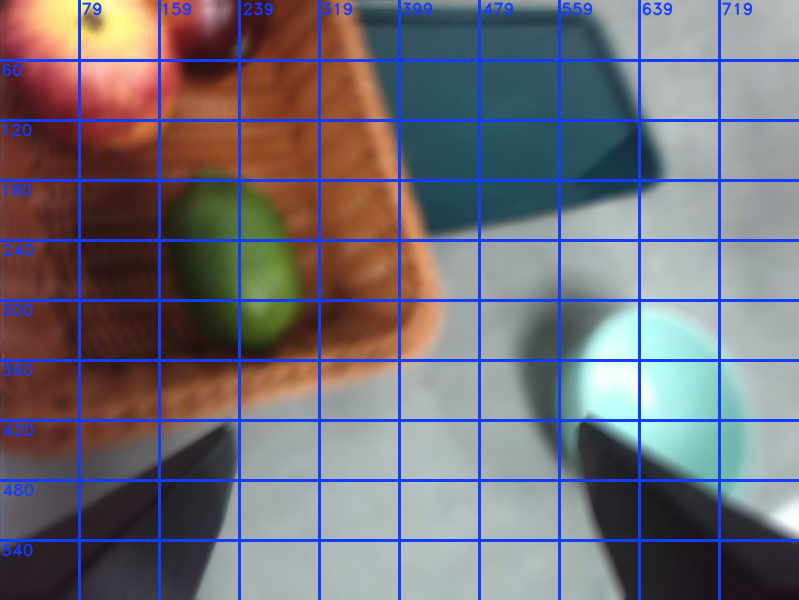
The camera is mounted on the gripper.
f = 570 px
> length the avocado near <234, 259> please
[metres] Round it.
Tip to tip, the avocado near <234, 259> measures about 0.09m.
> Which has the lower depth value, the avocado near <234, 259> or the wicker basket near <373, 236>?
Out of the avocado near <234, 259> and the wicker basket near <373, 236>, closest to the camera is the avocado.
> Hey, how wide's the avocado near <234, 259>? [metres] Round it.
The span of the avocado near <234, 259> from edge to edge is 0.05m.
